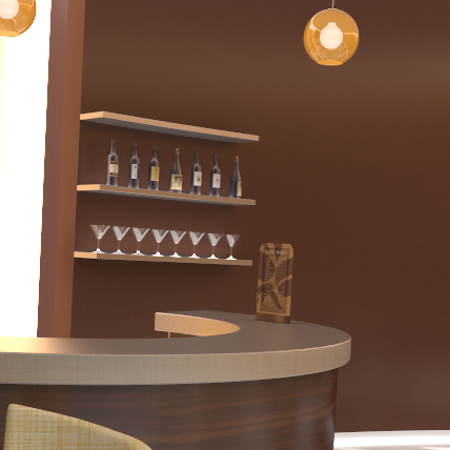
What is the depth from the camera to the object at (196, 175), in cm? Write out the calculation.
Edge pixels: (198, 151), (195, 194)
Actual span parallel to the image plane ≈ 29.4 cm
Apparent span = √((198 − 195)² + (194 − 151)²) = 43 px
Focal length ≈ 930 px
Distance from the camera = focal length × actual span ÷ apparent span = 930 × 29.4 ÷ 43 = 635.9 cm
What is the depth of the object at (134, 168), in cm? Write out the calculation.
Edge pixels: (136, 143), (133, 188)
Actual span parallel to the image plane ≈ 28.9 cm
Apparent span = √((136 − 133)² + (188 − 143)²) = 45 px
Distance from the camera = focal length × actual span ÷ apparent span = 930 × 28.9 ÷ 45 = 597.3 cm
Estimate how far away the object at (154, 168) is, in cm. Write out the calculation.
Edge pixels: (155, 147), (153, 190)
Actual span parallel to the image plane ≈ 28.0 cm
Apparent span = √((155 − 153)² + (190 − 147)²) = 43 px
Distance from the camera = focal length × actual span ÷ apparent span = 930 × 28.0 ÷ 43 = 605.6 cm
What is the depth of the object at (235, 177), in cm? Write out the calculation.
Edge pixels: (237, 156), (234, 198)
Actual span parallel to the image plane ≈ 29.4 cm
Apparent span = √((237 − 234)² + (198 − 156)²) = 42 px
Distance from the camera = focal length × actual span ÷ apparent span = 930 × 29.4 ÷ 42 = 651.0 cm
